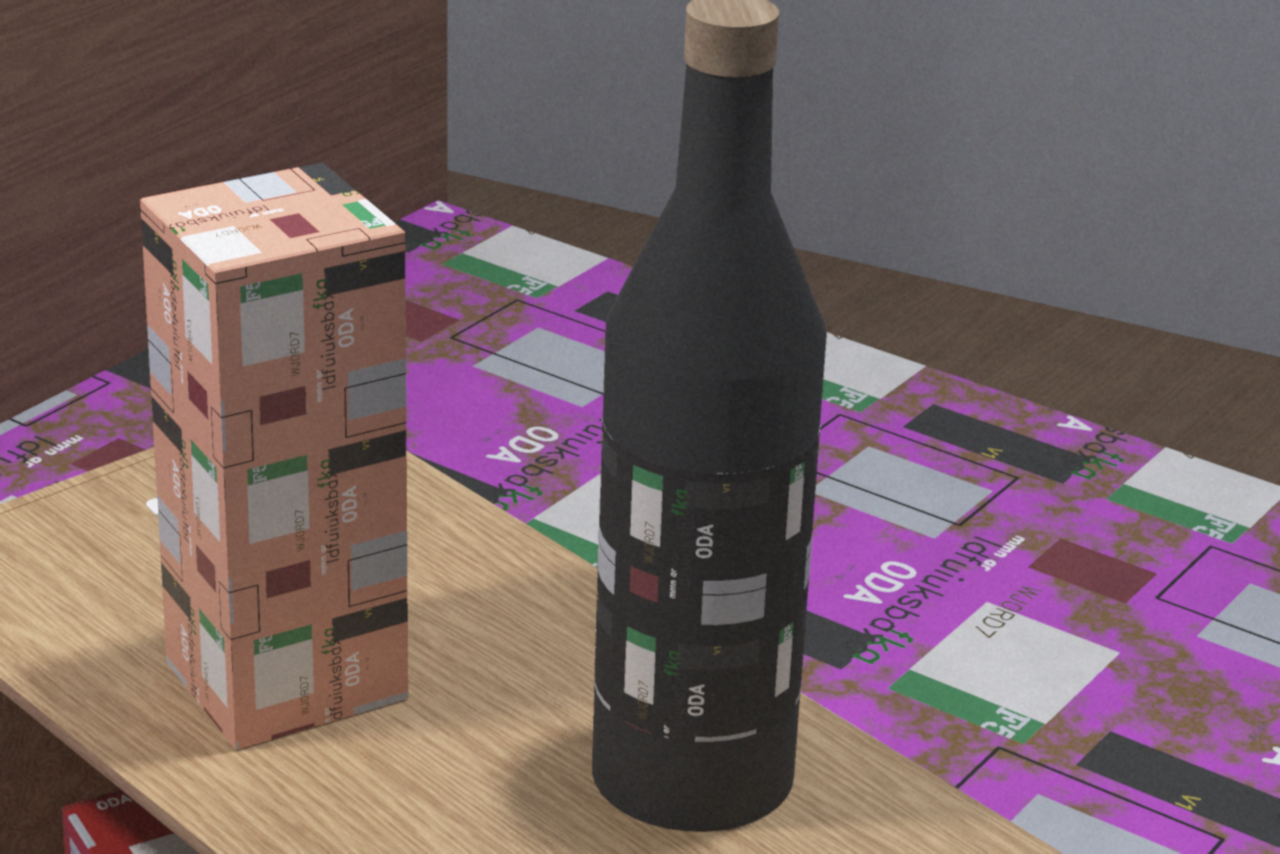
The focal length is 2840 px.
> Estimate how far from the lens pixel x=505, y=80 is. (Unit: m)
4.26 m
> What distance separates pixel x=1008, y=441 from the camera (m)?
1.89 m
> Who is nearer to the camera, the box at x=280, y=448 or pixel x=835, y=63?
The box at x=280, y=448
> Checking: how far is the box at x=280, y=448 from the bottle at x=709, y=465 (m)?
0.16 m
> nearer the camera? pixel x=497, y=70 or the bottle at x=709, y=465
The bottle at x=709, y=465
